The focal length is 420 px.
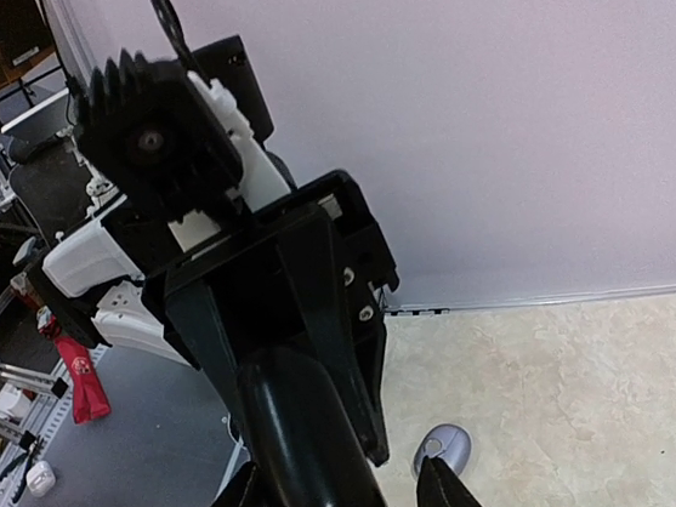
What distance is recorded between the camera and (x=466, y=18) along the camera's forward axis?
34.2 cm

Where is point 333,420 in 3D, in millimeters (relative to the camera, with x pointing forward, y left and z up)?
(93, 1, -39)

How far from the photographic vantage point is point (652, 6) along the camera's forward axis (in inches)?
10.80

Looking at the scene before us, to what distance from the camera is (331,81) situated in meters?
0.414

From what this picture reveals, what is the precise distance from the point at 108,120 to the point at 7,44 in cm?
69.0

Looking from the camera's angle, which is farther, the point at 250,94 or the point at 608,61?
the point at 608,61

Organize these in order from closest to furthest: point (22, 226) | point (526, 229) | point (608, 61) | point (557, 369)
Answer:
point (608, 61)
point (557, 369)
point (526, 229)
point (22, 226)

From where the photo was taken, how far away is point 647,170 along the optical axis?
380 mm

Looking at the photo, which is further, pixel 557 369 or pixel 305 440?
pixel 557 369

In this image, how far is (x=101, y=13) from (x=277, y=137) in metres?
0.285

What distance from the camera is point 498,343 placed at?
447 millimetres

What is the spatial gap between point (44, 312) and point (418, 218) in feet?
9.180

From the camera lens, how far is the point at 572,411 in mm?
349

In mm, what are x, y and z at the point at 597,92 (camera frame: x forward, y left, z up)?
(348, -267, 168)

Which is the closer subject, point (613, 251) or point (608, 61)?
point (608, 61)

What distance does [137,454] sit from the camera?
44.4cm

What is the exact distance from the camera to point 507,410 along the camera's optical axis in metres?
0.377

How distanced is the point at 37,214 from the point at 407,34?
6.831 ft

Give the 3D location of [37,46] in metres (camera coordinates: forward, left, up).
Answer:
(0.509, 0.505, 0.353)

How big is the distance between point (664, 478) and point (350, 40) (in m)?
0.523

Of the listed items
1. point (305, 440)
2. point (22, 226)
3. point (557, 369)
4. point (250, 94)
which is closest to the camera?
point (305, 440)

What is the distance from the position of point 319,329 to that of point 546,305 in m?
0.436

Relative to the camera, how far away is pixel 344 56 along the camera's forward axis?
0.393 m
